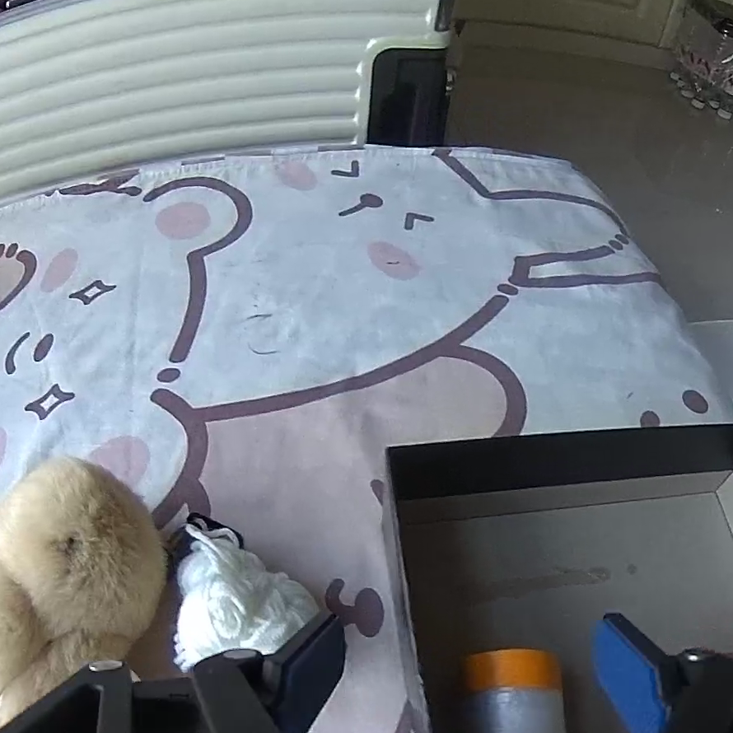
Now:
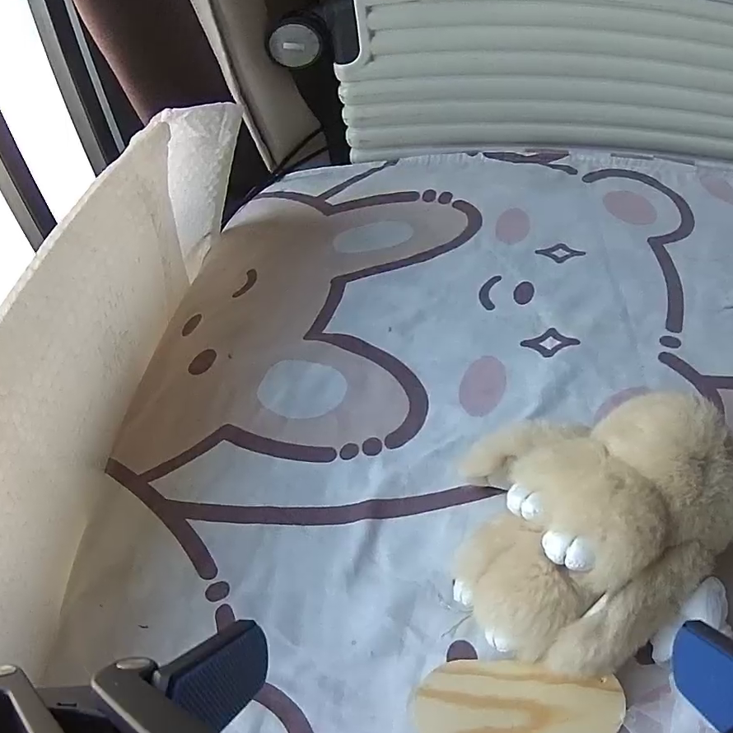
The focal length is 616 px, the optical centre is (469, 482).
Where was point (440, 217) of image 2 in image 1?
[2, 273]
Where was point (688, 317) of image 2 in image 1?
[199, 339]
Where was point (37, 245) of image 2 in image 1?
out of view
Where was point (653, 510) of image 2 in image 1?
[9, 607]
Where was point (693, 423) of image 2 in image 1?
[53, 502]
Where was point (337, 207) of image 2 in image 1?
out of view
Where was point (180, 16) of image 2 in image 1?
out of view
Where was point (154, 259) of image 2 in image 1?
out of view
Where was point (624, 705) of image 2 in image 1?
out of view
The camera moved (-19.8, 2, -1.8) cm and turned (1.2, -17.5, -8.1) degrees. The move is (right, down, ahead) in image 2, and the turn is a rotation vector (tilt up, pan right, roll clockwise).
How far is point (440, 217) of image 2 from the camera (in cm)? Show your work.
In image 1: (2, 273)
Lens distortion: too large to triangulate
Depth by eye ~ 48.4 cm
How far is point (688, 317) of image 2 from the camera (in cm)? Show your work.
In image 1: (199, 339)
Lens distortion: too large to triangulate
Depth by eye ~ 40.6 cm
